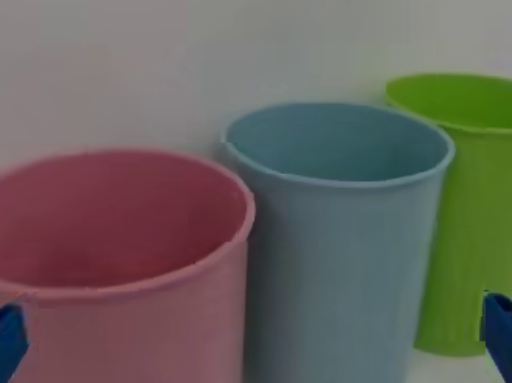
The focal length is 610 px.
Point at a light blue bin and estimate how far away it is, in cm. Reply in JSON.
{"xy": [343, 230], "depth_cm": 38.3}
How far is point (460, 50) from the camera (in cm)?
65.6
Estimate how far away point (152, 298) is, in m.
0.274
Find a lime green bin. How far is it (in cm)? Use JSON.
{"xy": [509, 151], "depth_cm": 46.9}
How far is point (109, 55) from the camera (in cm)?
41.5
